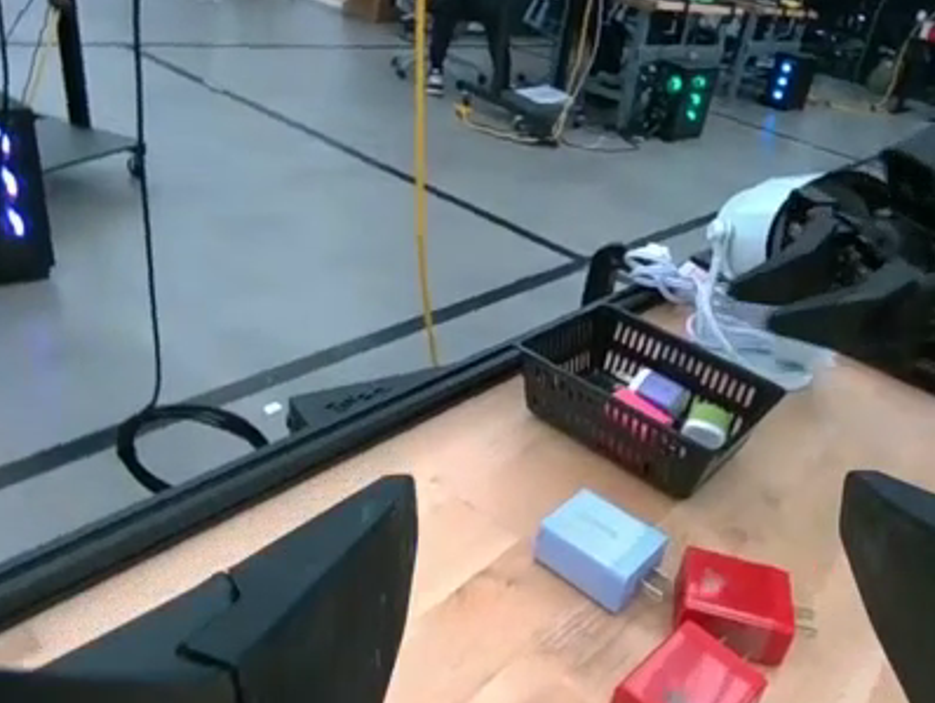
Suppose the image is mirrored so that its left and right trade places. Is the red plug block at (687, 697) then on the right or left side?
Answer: left
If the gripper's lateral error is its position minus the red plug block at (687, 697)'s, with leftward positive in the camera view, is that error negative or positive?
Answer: positive
